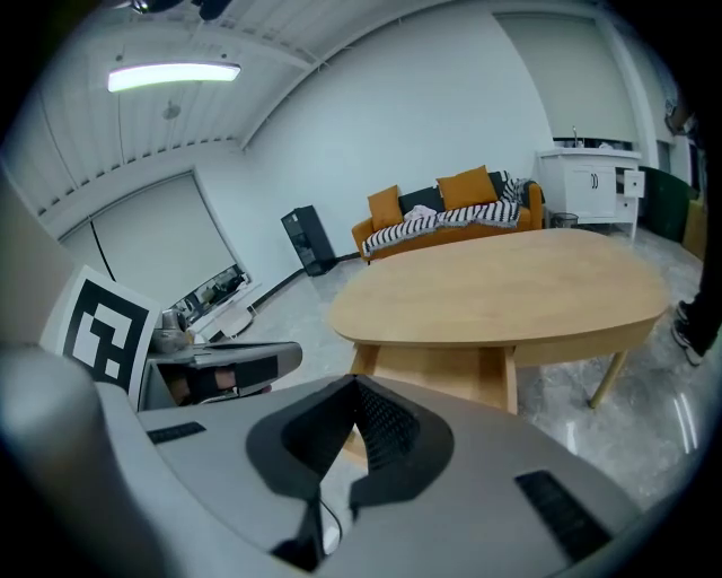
Q: How far are point [379, 213] and point [368, 207] from each other in m? Tell me briefly.
A: Estimated: 0.4 meters.
Q: How far are point [402, 298] and point [436, 141] from each other in m? Tell me briefly.
A: Estimated: 2.0 meters.
Q: How far are point [298, 285] and point [236, 365] from each other in m? Tell me briefly.
A: Estimated: 2.8 meters.
